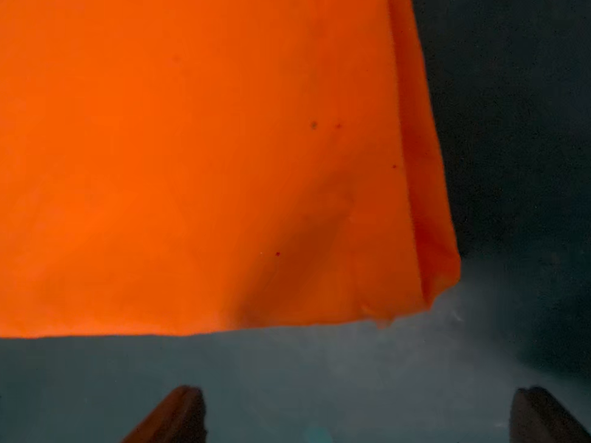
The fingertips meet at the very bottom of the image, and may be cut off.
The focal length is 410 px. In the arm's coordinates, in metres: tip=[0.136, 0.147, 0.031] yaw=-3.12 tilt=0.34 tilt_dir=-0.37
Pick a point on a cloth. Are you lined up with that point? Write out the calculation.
Cloth: pixel (92, 104)
Going straight down, the gripper lands at: (370, 340)
Gap right in the picture ≈ -0.074 m
Gap up in the picture ≈ 0.062 m
Picture right, in the arm's axes = (cos(yaw), sin(yaw)) = (cos(-3.12), sin(-3.12)) = (-1.000, -0.022)
Picture up, in the arm's axes = (-sin(yaw), cos(yaw)) = (0.022, -1.000)
Move = gap right × picture right + gap up × picture up = -0.074 × (-1.000, -0.022) + 0.062 × (0.022, -1.000) = (0.075, -0.060) m
New position = tip + move = (0.136, 0.147) + (0.075, -0.060) = (0.211, 0.087) m
Length of the move = √(0.075² + (-0.060)²) = 0.096 m
Lined up (within 0.02 m)? 0.096 ≥ 0.02, so no
